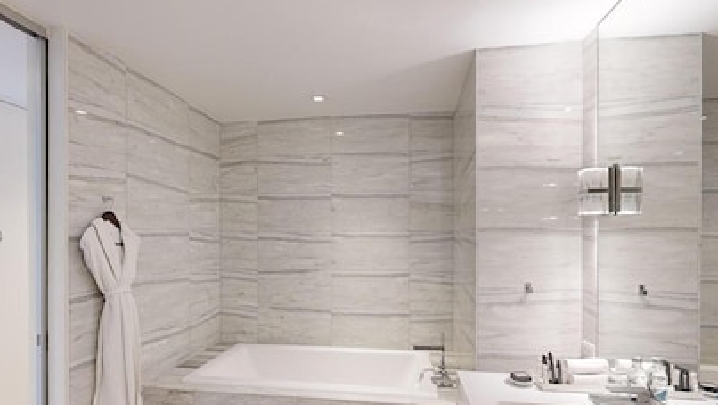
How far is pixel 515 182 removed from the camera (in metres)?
2.21

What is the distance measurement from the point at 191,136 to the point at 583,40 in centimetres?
260

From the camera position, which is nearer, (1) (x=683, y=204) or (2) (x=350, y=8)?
(1) (x=683, y=204)

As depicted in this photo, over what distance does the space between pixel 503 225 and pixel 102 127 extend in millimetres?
2152

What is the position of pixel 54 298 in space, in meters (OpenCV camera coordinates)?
(-1.43, 0.46, 1.91)

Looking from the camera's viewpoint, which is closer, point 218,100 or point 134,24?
point 134,24

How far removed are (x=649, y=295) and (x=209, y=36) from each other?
2.23m

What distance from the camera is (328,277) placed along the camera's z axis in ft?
11.4

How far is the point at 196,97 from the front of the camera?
3.05m

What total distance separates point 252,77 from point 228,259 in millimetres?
1637

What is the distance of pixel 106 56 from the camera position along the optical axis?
229cm

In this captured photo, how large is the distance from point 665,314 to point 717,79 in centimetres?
82

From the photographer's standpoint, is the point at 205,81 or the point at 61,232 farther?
the point at 205,81

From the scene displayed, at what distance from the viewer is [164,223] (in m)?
2.78

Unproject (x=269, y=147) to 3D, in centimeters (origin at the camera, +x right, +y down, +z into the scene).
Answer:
(-77, -45, 364)

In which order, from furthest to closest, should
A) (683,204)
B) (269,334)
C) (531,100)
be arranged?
(269,334)
(531,100)
(683,204)

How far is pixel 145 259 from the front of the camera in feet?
8.32

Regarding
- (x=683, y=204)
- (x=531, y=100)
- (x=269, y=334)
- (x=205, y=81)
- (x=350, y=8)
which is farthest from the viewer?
(x=269, y=334)

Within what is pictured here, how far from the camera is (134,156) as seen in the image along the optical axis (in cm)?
251

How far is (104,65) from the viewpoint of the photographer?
7.45ft

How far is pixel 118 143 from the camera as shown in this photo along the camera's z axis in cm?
236

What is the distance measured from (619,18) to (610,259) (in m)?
1.02

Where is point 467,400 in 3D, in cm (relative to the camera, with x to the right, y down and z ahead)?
(46, 85, 178)
